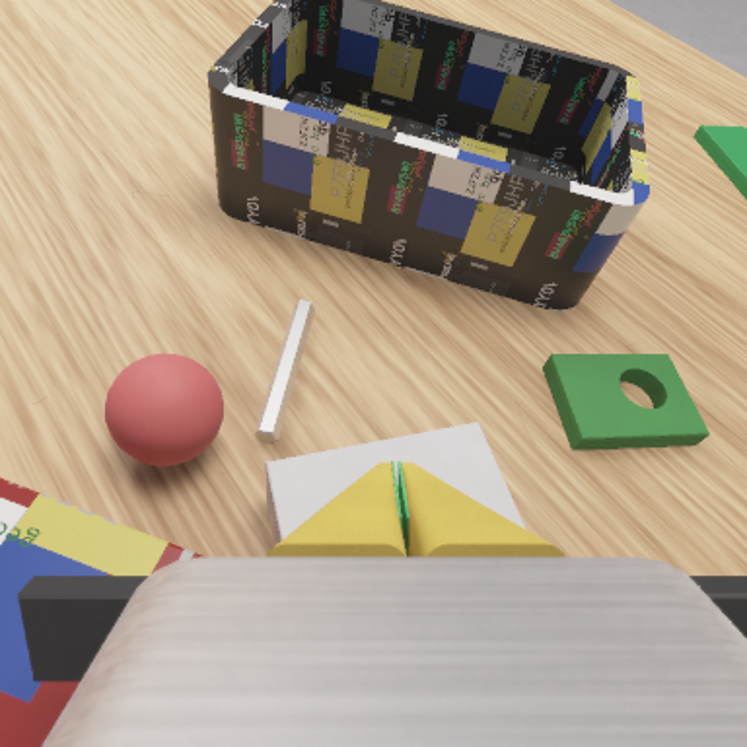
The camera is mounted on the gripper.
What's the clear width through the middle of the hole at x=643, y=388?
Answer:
Approximately 0.9 inches.
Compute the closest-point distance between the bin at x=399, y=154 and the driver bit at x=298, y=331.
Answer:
Approximately 1.9 inches.
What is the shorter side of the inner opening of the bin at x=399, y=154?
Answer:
Approximately 4.7 inches.
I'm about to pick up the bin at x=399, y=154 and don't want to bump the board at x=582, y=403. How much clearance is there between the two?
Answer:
Approximately 1.4 inches.
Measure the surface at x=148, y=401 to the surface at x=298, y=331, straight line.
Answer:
Approximately 3.1 inches.
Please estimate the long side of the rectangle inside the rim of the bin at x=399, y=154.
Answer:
Approximately 7.3 inches.
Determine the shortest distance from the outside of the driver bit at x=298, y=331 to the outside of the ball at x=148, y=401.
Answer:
Approximately 0.6 inches.
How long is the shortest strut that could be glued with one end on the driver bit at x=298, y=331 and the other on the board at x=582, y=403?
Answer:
Approximately 4.3 inches.
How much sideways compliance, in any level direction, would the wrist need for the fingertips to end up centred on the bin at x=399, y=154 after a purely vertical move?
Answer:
Approximately 8.4 inches.
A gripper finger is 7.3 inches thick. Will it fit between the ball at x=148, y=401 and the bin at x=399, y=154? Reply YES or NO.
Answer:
NO.
